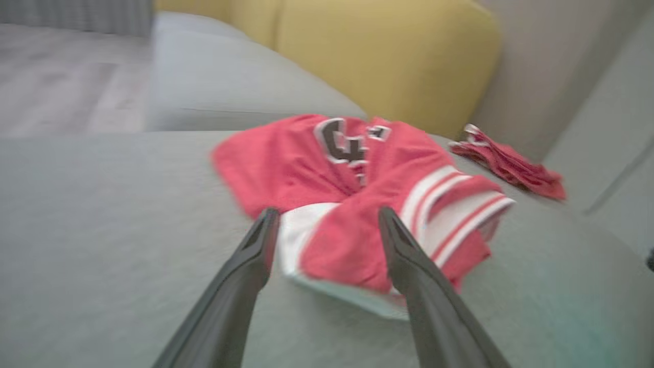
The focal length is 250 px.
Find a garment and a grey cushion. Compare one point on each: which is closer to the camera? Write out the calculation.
Garment: at (319, 166), depth ≈ 22.2 cm
Grey cushion: at (123, 223), depth ≈ 17.5 cm
Compare the depths: 17.5 < 22.2
Closer: grey cushion
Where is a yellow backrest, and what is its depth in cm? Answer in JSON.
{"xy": [405, 52], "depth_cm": 68.4}
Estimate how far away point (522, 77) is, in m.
0.723
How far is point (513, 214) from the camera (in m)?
0.333
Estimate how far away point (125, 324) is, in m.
0.126
